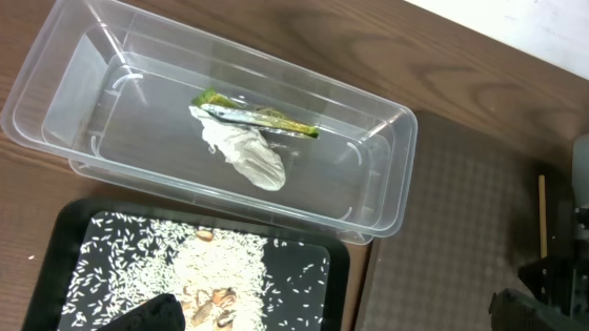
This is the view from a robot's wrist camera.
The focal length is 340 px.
- What's the offset between my fingertips and the black tray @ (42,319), per axis of my own frame? Reply in plain English.
- In the tool frame, the black tray is offset from the fingertips by 0.257 m left, 0.163 m down and 0.146 m forward.
